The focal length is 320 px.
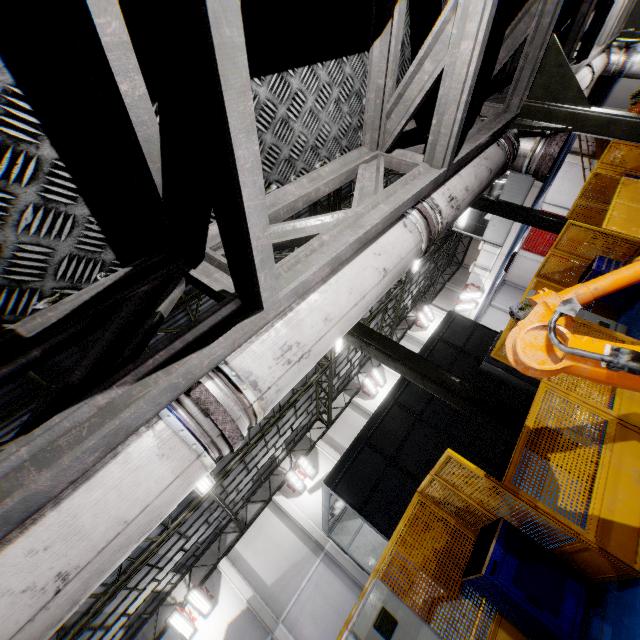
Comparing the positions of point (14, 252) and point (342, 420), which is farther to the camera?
point (342, 420)

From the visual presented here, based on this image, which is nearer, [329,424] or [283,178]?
[283,178]

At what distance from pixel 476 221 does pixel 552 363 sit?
32.5 meters

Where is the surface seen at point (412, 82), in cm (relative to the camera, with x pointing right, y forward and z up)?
(68, 236, 175)

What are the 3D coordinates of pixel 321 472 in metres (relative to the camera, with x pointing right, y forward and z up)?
(0.09, 19.77, -9.42)

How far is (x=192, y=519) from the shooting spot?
14.5 metres

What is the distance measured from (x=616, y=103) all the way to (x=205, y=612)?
3081cm

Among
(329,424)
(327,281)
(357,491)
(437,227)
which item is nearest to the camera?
(327,281)

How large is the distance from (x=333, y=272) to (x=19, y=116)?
4.73 feet

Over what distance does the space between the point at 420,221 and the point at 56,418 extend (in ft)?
7.71

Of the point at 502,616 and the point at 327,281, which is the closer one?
the point at 327,281

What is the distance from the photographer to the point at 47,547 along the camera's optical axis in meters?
1.02

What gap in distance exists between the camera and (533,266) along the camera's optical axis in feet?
96.2

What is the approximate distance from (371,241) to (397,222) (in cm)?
32

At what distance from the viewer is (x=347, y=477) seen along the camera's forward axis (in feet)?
34.3

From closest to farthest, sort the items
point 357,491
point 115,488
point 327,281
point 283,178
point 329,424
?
point 115,488
point 327,281
point 283,178
point 357,491
point 329,424

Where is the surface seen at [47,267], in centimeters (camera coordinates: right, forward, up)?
(-120, 142, 23)

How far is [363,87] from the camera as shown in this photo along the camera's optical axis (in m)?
2.53

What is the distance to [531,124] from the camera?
3436 millimetres

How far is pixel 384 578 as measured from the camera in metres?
5.14

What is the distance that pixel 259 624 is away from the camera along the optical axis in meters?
15.2

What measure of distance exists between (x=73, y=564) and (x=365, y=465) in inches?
423

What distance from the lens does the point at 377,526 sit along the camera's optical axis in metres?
9.52
